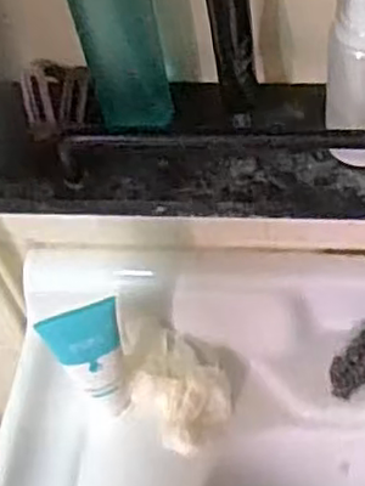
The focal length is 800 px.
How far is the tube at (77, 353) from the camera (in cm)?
64.0
